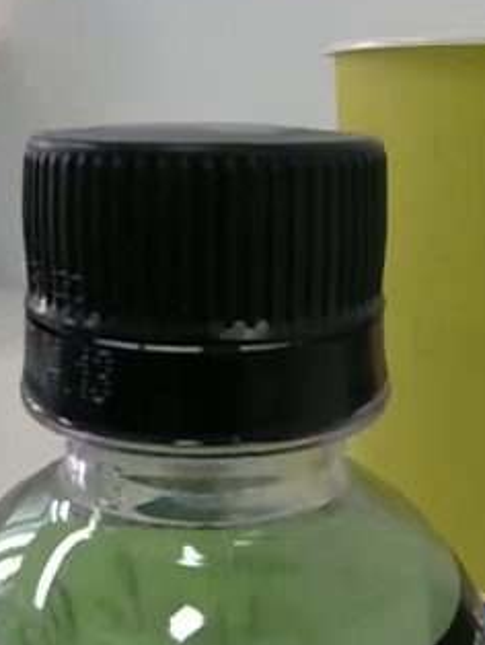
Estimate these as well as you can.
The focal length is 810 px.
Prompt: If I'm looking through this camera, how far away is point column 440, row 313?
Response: 33.0 cm

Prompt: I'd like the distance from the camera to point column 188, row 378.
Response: 9.9 cm

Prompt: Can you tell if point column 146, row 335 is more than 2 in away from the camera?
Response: Yes

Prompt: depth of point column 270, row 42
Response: 61.3 cm

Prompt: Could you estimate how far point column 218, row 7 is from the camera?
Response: 64.1 cm

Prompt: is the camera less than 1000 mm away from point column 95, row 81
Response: Yes

